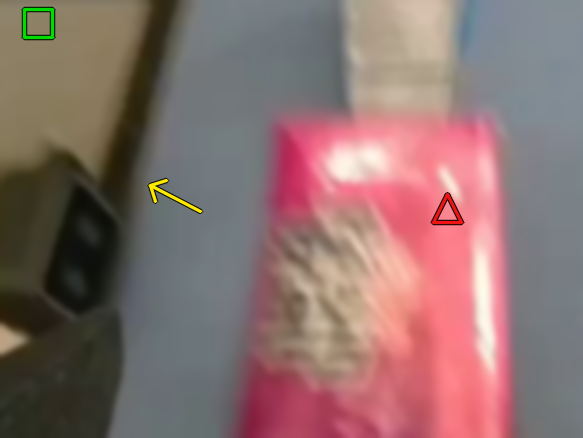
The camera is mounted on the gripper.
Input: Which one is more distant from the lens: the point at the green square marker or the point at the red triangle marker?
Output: the point at the green square marker
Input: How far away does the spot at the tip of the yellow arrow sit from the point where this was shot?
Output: 10.8 inches
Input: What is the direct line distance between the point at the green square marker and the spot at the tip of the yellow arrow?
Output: 56.9 inches
